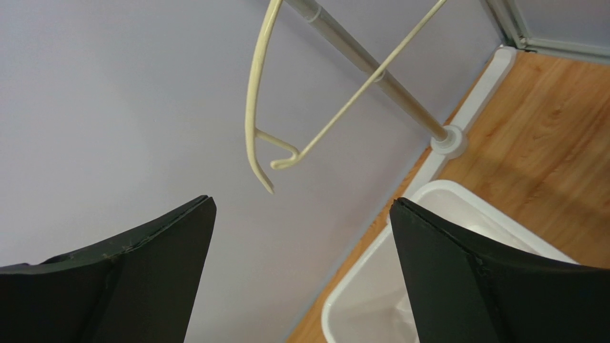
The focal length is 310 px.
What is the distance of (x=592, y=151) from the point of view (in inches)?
16.58

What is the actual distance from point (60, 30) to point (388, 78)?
1.206ft

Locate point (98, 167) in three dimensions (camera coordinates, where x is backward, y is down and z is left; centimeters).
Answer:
(-36.7, -0.4, 24.4)

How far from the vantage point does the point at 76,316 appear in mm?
63

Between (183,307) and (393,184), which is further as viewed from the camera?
(393,184)

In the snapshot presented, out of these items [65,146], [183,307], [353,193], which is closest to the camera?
[183,307]

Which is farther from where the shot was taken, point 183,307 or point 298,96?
point 298,96

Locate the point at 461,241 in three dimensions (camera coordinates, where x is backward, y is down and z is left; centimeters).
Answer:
(-8.9, 2.1, -4.7)

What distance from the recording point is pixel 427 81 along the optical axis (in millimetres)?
540

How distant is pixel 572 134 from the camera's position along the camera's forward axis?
1.456 ft

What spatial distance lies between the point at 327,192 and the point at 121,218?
0.325 metres

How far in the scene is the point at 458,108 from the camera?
58.2 centimetres

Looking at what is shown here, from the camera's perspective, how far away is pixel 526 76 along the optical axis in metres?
0.517

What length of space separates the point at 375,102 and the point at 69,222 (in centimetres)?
47.1

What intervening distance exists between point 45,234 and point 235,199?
9.36 inches

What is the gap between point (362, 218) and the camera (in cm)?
63.6

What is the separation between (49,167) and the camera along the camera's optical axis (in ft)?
1.129

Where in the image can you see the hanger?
(252,106)
